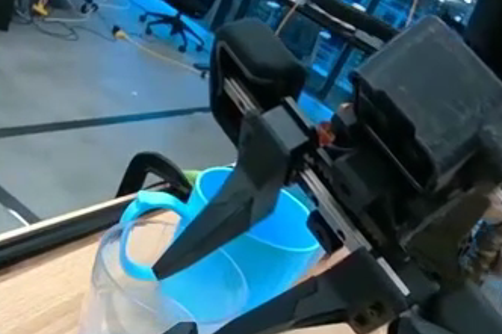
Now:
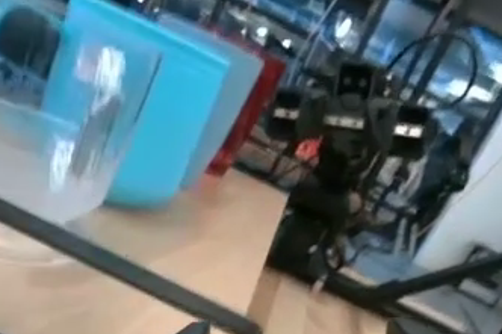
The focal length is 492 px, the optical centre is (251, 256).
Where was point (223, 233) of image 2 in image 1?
out of view
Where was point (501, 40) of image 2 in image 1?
out of view
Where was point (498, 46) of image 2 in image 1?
out of view
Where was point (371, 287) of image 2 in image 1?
out of view
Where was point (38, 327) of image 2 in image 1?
out of view
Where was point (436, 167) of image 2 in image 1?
out of view
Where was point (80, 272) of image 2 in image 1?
out of view
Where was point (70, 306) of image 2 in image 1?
out of view
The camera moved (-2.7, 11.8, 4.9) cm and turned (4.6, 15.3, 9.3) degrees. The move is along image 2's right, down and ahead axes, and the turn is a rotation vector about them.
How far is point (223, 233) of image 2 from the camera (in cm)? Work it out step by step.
Same point in image 1: out of view, so can't triangulate
Depth by eye ~ 29.6 cm
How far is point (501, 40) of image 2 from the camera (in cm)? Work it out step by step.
Same point in image 1: out of view, so can't triangulate
Depth by eye ~ 529.4 cm
